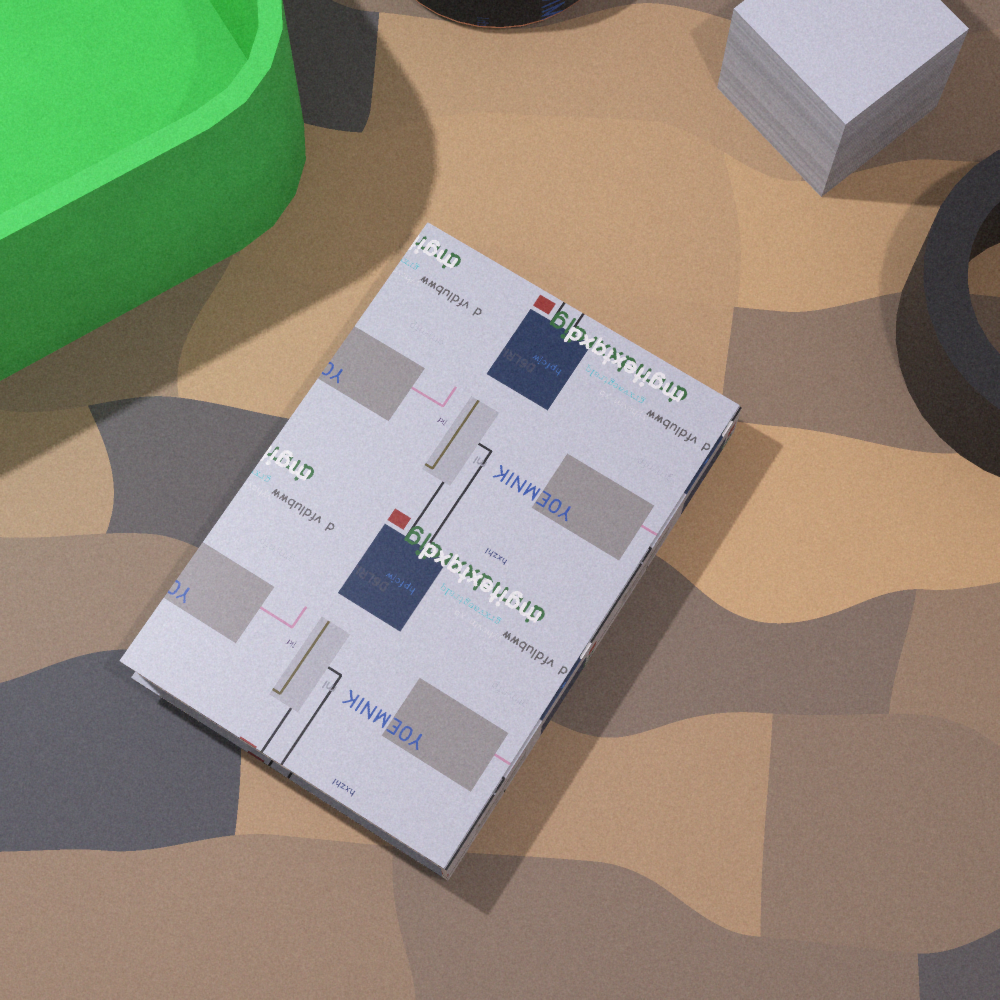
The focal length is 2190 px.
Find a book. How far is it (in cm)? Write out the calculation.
Pixel: (433, 548)
Opposite edges: (275, 440), (597, 645)
Span in the image = √((597 - 275)² + (645 - 440)²) = 382 px
Physical span ≈ 11.9 cm
Distance = focal length · physical span / span in the image = 2190 · 11.9 / 382 = 68.2 cm
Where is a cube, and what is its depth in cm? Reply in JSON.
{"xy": [837, 76], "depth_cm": 68.8}
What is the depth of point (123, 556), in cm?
69.5
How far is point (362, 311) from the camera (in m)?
0.721
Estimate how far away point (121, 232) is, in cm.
67.0
